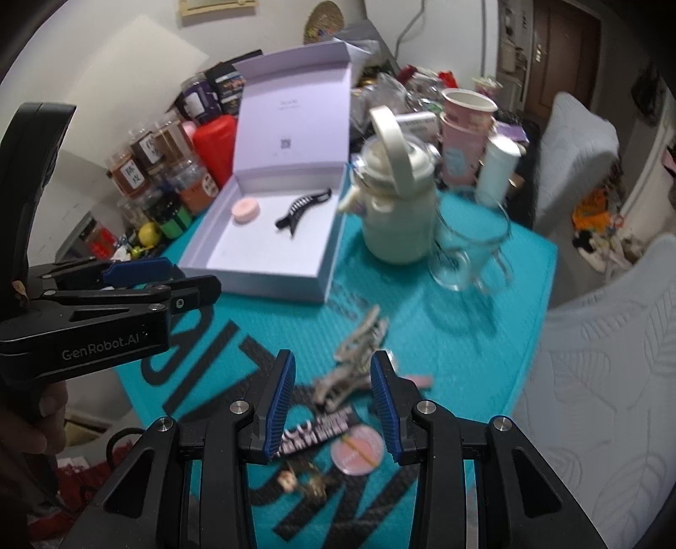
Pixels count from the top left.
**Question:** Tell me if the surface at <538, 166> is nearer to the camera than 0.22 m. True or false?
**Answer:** False.

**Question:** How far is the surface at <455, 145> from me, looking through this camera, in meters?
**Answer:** About 0.339 m.

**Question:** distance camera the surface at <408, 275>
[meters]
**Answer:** About 0.339 m.

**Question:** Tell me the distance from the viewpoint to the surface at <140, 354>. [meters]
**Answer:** About 0.080 m.

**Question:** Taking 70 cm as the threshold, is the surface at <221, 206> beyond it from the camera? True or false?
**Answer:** False.

